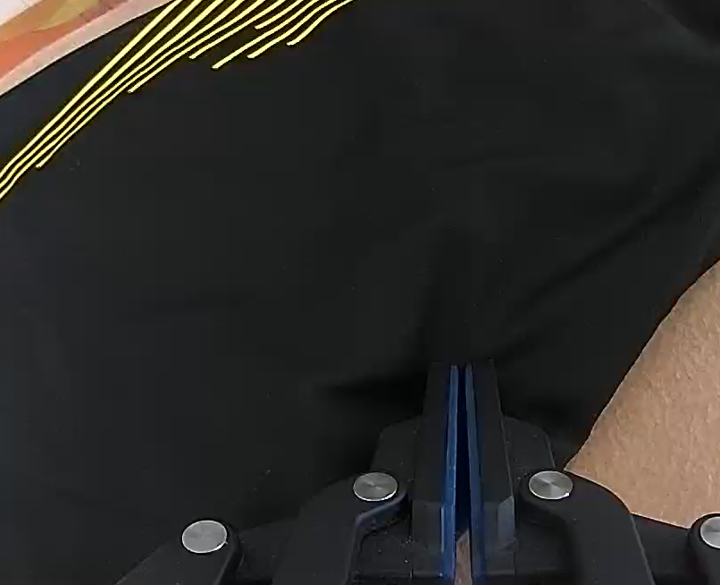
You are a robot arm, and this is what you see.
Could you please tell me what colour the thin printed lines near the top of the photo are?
Bright yellow

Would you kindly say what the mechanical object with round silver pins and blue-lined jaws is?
A robot gripper

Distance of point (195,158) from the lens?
17.7 cm

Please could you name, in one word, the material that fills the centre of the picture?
Fabric

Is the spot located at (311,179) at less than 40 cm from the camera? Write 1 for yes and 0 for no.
1

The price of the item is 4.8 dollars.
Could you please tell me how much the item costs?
The item costs 4.8 dollars.

